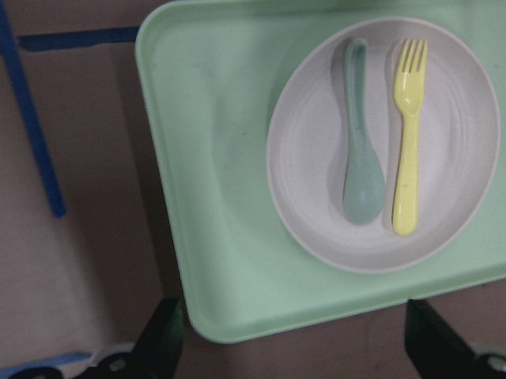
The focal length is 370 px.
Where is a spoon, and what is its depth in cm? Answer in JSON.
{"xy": [364, 181], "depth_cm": 30.9}
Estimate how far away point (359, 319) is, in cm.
34.7
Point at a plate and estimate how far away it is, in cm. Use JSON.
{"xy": [459, 118], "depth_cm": 31.2}
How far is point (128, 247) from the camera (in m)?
0.281
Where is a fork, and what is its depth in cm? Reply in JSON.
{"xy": [409, 74], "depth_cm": 29.0}
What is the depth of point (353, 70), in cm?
28.2
